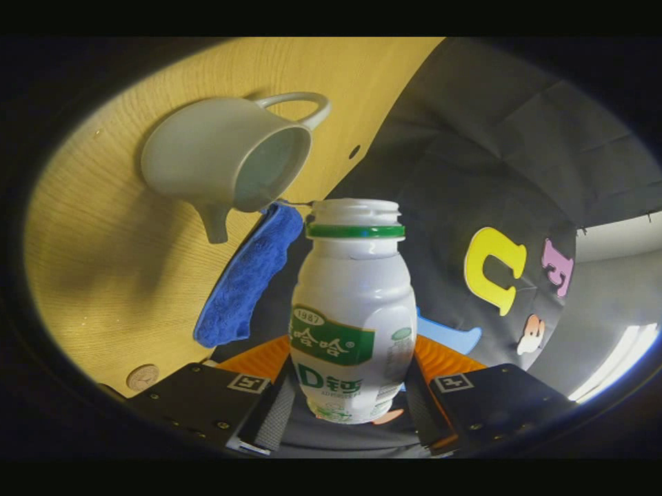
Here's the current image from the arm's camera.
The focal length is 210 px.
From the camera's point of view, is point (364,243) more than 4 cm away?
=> yes
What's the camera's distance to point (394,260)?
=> 8.6 cm
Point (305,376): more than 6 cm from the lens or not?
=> yes
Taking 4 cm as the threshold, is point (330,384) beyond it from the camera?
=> yes
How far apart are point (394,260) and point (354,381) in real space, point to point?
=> 6.9 cm
